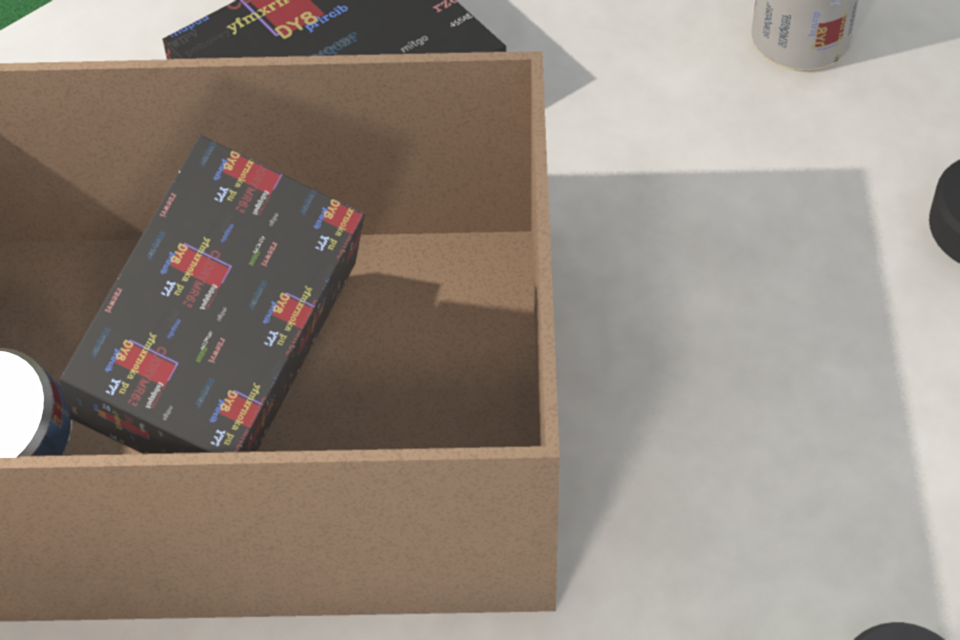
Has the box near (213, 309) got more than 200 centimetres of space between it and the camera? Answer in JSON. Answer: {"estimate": false}
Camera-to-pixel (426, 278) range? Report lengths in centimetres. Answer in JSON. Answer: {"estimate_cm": 127}
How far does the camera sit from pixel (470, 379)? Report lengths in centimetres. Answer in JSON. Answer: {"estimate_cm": 122}
